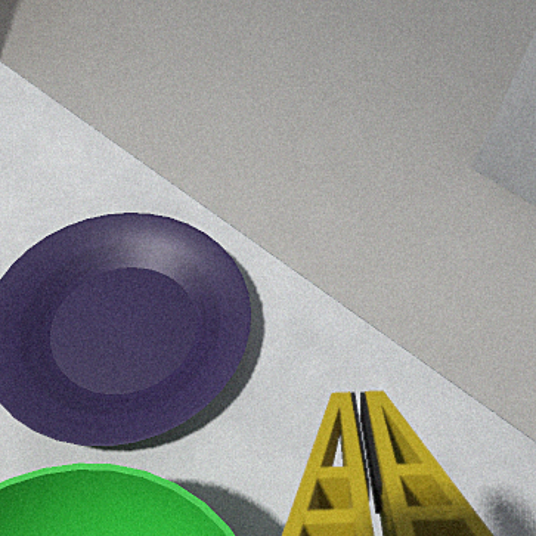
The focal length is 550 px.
Query: Advance the TCP 31 cm along its approach direction: would it remain short of the plate at pixel (114, 330)? Write 1 for yes and 0 for no.
Result: 0
Query: From the wrist camera, does the plate at pixel (114, 330) show up left or right of the gripper?
Result: It's left for the plate at pixel (114, 330).
Query: Find: distance between gripper tips and point (180, 239).
Result: The gap is 29.4 cm.
